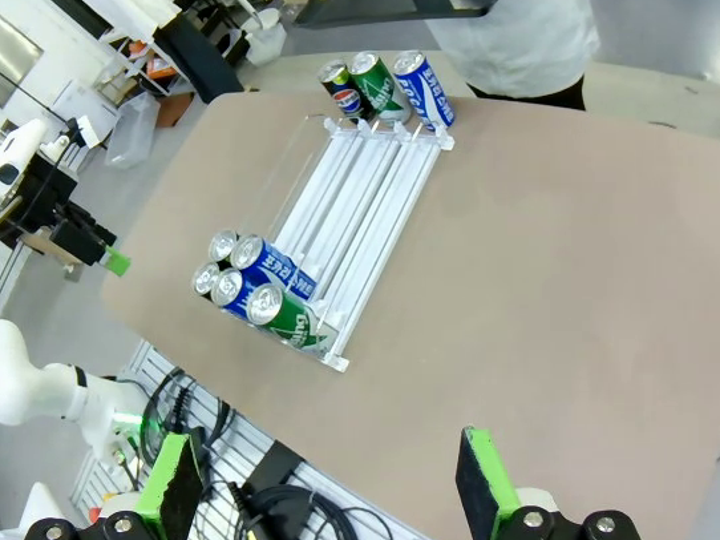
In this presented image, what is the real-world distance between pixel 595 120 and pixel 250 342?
61.0 centimetres

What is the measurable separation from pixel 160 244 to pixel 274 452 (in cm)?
50.9

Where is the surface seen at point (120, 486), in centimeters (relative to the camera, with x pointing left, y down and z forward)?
(52.7, 47.4, 90.3)

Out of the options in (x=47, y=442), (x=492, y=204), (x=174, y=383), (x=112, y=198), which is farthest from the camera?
(x=112, y=198)

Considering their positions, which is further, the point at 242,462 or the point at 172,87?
the point at 172,87

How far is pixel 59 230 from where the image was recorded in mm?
445

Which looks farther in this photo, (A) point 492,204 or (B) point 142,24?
(B) point 142,24

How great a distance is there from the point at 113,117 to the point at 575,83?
4085mm

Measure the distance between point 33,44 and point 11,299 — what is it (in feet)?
7.80

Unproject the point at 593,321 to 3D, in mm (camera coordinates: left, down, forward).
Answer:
(-265, 56, 505)

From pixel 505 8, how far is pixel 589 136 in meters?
0.23

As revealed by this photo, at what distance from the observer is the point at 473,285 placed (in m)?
0.60

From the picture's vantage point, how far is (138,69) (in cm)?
295.5

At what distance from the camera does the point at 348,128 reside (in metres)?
0.82

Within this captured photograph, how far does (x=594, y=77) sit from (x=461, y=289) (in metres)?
1.59

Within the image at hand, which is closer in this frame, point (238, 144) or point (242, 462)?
point (242, 462)

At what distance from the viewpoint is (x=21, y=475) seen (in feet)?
8.22

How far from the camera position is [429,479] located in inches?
20.24

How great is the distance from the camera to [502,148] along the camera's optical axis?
0.66m

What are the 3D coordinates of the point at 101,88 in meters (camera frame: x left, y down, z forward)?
(2.223, -1.608, 3.600)

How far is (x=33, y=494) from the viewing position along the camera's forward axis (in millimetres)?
971

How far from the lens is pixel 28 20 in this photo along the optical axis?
3204 millimetres

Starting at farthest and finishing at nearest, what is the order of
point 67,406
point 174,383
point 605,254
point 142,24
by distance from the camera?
point 142,24 → point 174,383 → point 67,406 → point 605,254
